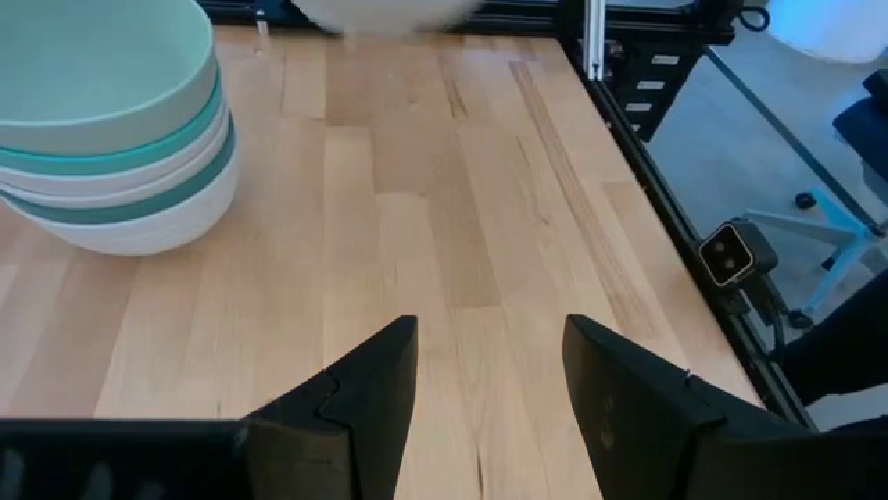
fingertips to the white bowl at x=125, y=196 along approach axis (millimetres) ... 161
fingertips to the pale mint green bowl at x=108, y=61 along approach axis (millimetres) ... 241
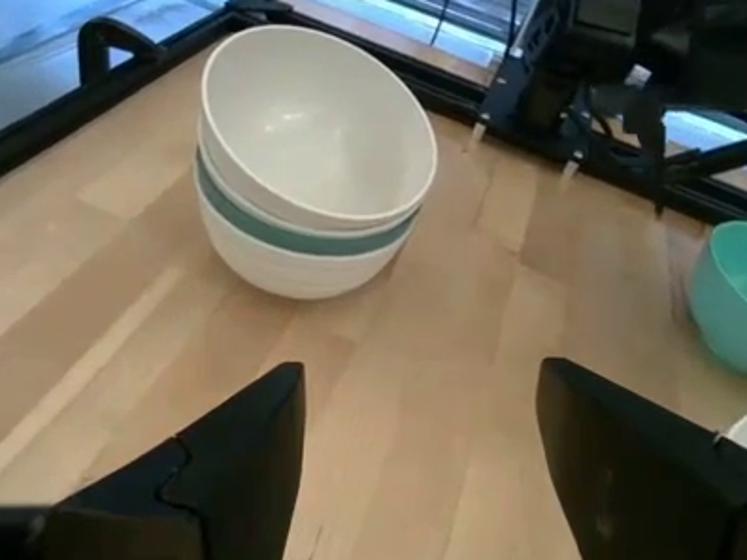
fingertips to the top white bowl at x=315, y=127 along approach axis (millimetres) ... 339
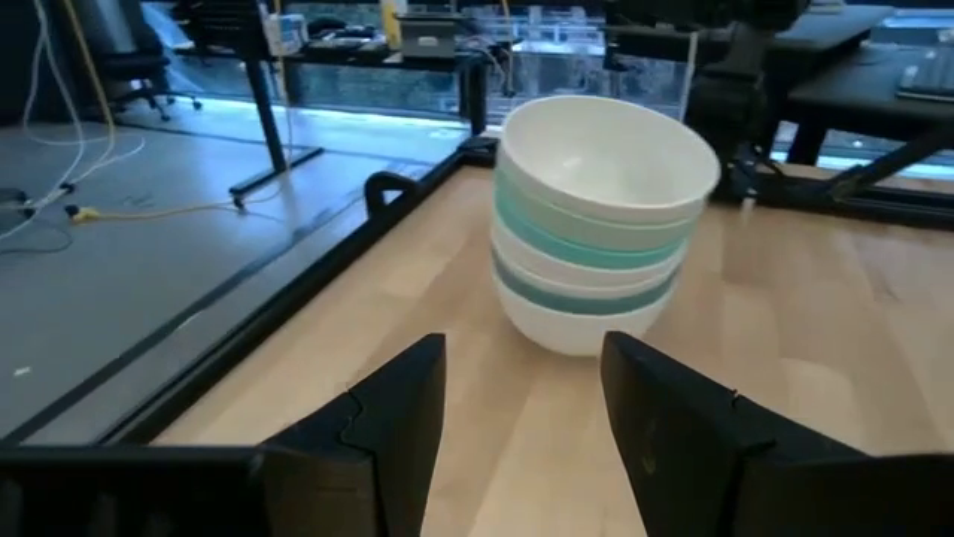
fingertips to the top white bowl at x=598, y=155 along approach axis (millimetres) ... 294
